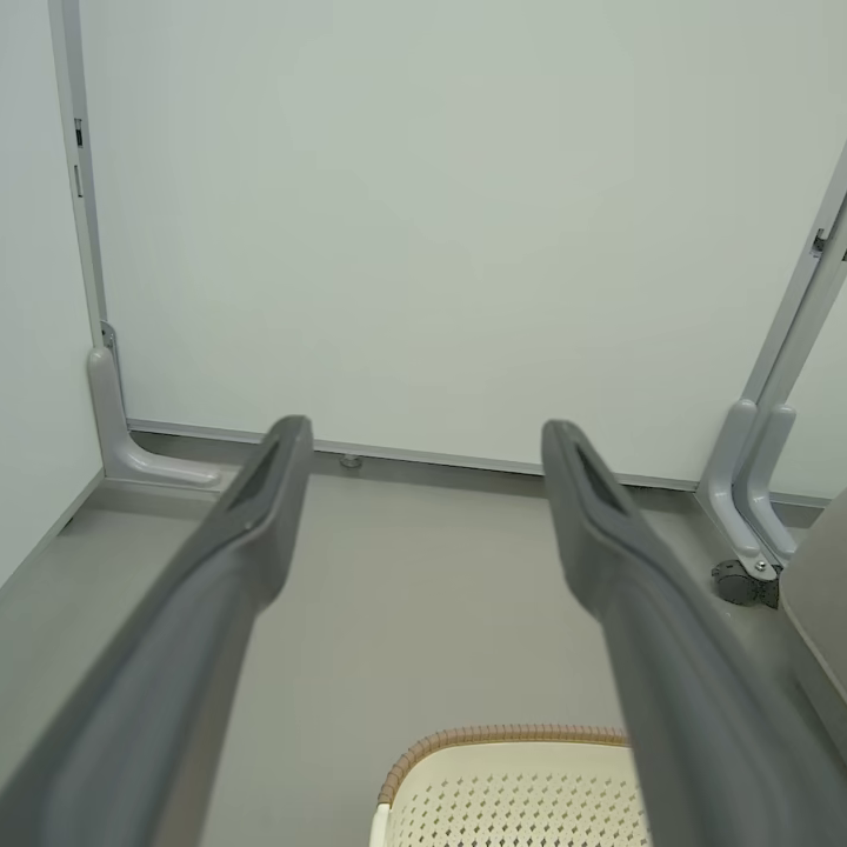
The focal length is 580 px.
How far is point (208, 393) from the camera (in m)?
0.869
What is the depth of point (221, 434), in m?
0.903
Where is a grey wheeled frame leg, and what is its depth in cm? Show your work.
Position in the image: (761, 462)
Opposite edges: (768, 413), (768, 545)
Apparent size = 545 - 413 = 132 px
True size ≈ 20.1 cm
Distance from the camera = focal length * true size / apparent size = 580 * 20.1 / 132 = 88.3 cm
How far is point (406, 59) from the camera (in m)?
0.665
